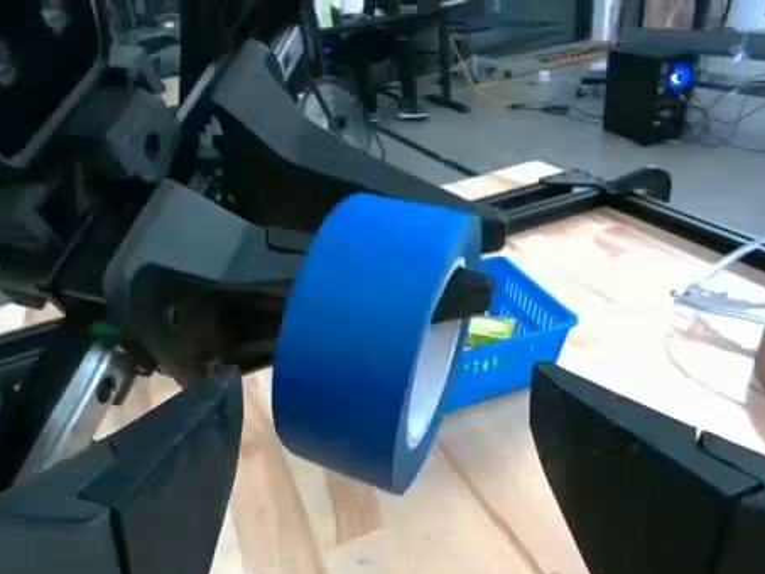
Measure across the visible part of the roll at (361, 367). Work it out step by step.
Real size: about 5.5 cm
Endpoints: (321, 465), (429, 205)
Size in the image = sqrt((429 - 321)^2 + (465 - 205)^2) = 282 px
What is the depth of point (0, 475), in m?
0.107
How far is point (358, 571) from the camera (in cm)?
29.8
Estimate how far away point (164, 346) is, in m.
0.118
